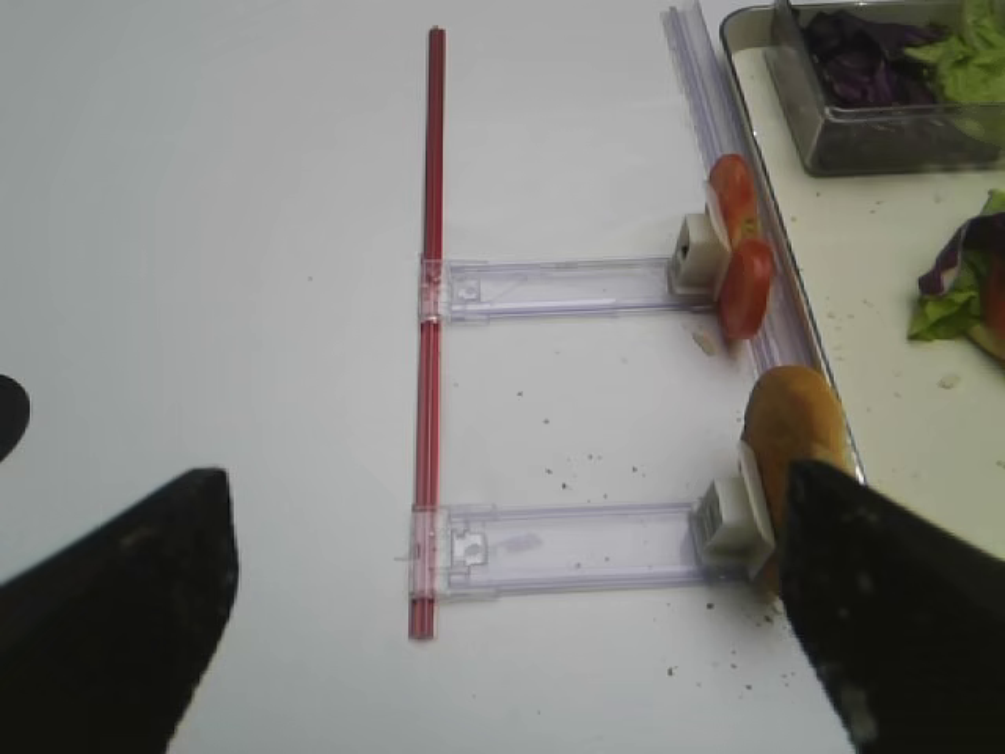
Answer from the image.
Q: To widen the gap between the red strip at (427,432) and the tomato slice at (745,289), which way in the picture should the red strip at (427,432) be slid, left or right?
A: left
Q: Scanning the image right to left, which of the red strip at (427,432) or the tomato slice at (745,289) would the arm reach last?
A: the red strip
